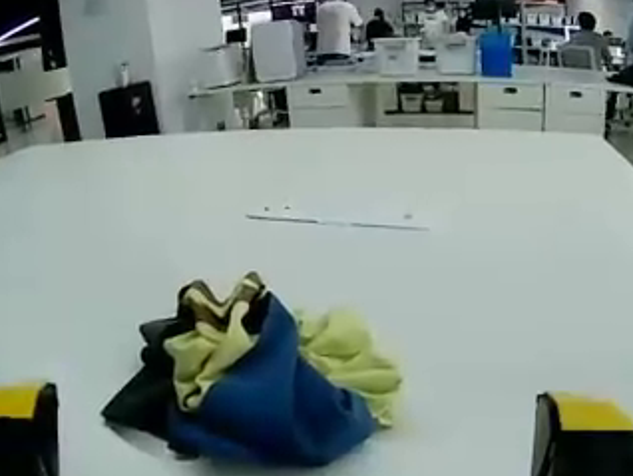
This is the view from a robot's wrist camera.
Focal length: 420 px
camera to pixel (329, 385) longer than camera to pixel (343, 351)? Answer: no
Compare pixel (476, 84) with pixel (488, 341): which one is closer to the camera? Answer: pixel (488, 341)
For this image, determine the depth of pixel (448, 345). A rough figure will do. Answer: 371 millimetres
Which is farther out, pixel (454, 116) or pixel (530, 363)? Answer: pixel (454, 116)
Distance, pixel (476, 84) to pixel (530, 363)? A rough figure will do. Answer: 2147 millimetres
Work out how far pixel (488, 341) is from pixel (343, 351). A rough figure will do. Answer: 140 millimetres
